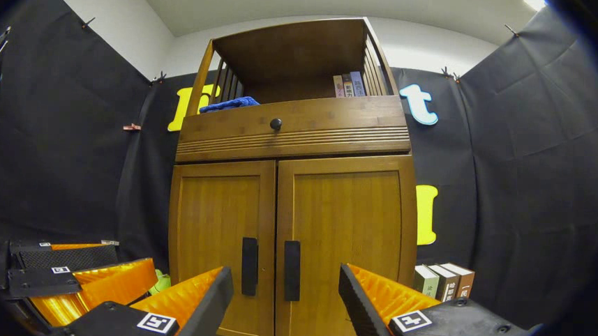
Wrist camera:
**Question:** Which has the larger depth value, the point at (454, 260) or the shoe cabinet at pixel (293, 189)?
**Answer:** The point at (454, 260).

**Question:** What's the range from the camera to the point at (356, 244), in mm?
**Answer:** ~396 mm.

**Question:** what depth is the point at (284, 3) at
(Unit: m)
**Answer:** ~1.623 m.

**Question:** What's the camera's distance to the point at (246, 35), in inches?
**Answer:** ~27.8 in.

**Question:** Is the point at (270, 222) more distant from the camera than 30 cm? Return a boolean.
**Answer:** True

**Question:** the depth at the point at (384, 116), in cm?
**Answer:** ~45.4 cm.

